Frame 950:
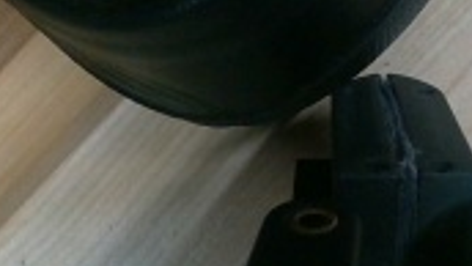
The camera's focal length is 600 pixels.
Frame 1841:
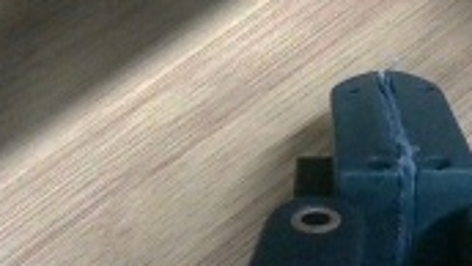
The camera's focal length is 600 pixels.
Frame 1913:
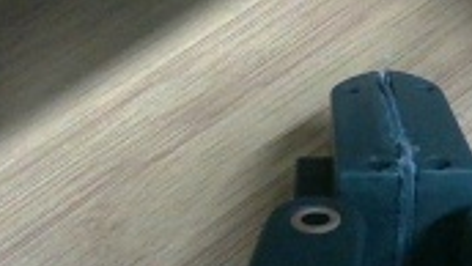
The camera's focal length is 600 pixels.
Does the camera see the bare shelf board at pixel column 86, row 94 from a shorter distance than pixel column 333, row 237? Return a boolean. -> false
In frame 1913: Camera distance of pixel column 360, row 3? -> I'd estimate 126 mm.
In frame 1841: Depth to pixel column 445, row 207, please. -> I'd say 74 mm.
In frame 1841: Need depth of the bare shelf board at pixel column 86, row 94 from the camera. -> It's about 137 mm away.
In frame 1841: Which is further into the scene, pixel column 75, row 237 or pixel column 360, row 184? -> Pixel column 75, row 237 lies farther out.
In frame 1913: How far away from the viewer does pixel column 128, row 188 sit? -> About 120 mm.
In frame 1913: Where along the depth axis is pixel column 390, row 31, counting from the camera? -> It's 121 mm away.
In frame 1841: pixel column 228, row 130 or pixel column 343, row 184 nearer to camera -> That would be pixel column 343, row 184.
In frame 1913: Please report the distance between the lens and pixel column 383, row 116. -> Maybe 86 mm.
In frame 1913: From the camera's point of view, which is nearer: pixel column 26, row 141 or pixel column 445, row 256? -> Pretty sure it's pixel column 445, row 256.
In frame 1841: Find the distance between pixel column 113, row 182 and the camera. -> It's about 125 mm away.
